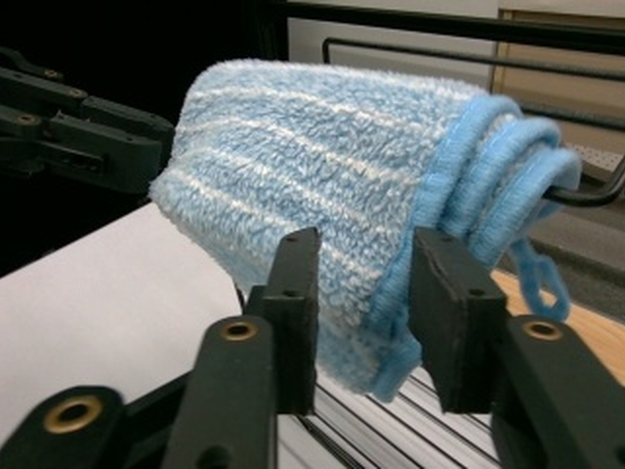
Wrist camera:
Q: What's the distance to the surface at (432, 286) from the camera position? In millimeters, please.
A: It's about 84 millimeters away.
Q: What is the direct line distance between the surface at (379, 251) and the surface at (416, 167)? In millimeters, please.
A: 29 millimeters
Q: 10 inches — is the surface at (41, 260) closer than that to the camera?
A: no
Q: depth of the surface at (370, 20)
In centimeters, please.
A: About 113.0 centimeters.
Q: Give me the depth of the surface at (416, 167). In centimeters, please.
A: 13.4 centimeters from the camera.
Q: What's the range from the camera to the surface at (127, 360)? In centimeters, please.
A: Its depth is about 41.5 centimeters.
